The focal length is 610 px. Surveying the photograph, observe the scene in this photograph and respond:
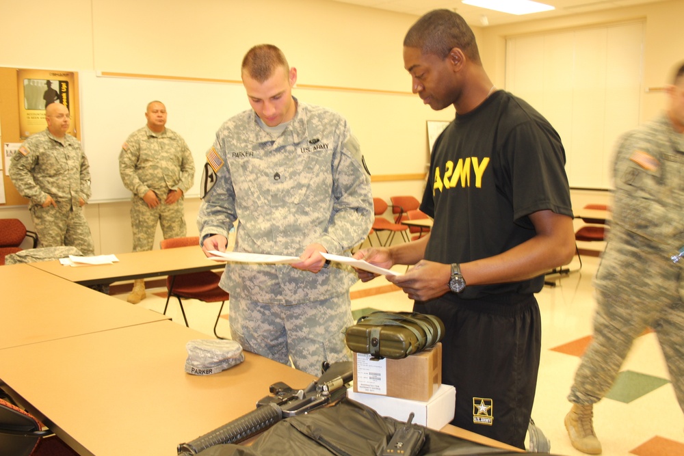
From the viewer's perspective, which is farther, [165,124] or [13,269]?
[165,124]

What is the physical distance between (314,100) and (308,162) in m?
6.08

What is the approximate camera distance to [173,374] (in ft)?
6.09

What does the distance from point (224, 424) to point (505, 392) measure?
744 mm

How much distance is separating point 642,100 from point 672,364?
7246 millimetres

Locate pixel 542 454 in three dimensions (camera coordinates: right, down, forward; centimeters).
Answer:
(37, 43, 113)

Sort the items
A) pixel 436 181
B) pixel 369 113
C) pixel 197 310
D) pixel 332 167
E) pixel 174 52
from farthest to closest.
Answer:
pixel 369 113 → pixel 174 52 → pixel 197 310 → pixel 332 167 → pixel 436 181

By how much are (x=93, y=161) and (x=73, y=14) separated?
4.79ft

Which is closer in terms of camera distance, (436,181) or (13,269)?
(436,181)

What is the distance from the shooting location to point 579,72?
359 inches

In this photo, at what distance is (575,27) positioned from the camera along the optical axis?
29.8ft

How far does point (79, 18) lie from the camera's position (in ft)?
19.9

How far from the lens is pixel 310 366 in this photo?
2125mm

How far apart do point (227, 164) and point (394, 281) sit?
92 cm

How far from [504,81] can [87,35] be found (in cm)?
666

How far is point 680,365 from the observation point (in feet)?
6.91

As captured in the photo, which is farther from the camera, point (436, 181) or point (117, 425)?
point (436, 181)

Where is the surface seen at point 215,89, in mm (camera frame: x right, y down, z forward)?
(-1474, -1605, 7039)

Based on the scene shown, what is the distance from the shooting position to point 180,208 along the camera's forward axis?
6.46m

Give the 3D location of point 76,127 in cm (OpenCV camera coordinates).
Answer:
(-268, -101, 611)

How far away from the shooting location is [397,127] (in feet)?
30.1

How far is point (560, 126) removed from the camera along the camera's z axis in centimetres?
937

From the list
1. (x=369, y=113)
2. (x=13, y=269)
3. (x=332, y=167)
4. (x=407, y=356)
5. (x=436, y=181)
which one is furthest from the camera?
(x=369, y=113)
